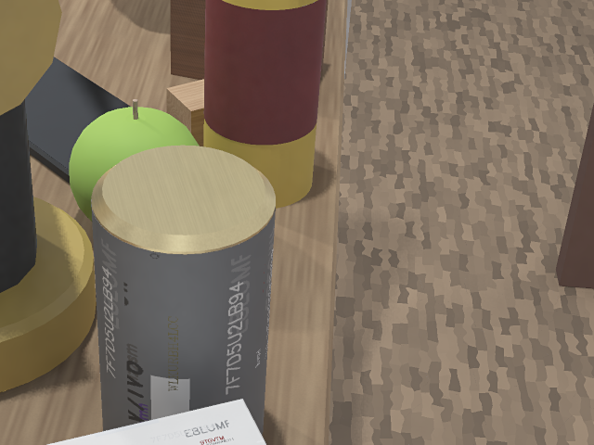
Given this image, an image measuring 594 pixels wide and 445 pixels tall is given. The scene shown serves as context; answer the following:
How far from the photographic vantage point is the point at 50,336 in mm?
505

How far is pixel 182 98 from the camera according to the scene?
66.5 cm

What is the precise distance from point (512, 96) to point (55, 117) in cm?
210.3

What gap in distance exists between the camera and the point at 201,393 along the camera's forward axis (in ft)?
1.440

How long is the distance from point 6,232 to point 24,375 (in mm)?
62

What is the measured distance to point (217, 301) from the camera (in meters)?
0.416

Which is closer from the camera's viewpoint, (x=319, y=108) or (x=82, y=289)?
(x=82, y=289)

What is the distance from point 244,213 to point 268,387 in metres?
0.130

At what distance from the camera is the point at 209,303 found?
0.415 metres

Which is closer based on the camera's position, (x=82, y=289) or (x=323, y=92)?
(x=82, y=289)

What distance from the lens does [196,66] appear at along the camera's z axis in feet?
2.426

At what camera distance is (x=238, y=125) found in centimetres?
60.4

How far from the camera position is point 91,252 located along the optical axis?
1.770 feet

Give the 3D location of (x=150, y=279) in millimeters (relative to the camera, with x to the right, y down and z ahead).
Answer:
(-50, 20, 408)

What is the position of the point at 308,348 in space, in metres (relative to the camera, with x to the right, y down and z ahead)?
(0.005, 0.057, 0.543)

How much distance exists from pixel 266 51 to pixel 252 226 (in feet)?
0.611
